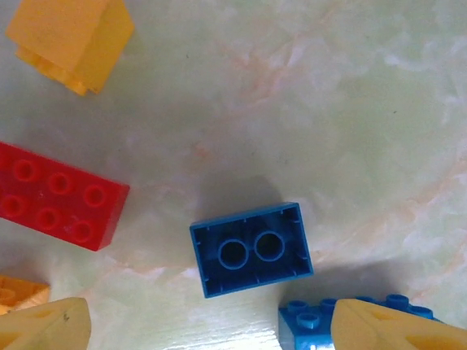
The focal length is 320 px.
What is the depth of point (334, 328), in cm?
9.2
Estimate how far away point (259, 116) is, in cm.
15.8
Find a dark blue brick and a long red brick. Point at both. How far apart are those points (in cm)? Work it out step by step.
Dark blue brick: at (251, 248), depth ~ 14.3 cm
Long red brick: at (46, 194), depth ~ 13.9 cm
Offset across the image ~ 9.3 cm
Depth offset = 14.3 - 13.9 = 0.4 cm
Total distance = sqrt(offset across the image**2 + depth offset**2) = sqrt(9.3**2 + 0.4**2) = 9.3 cm
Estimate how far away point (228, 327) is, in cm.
15.9
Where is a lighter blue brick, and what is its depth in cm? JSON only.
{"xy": [316, 337], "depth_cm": 12.7}
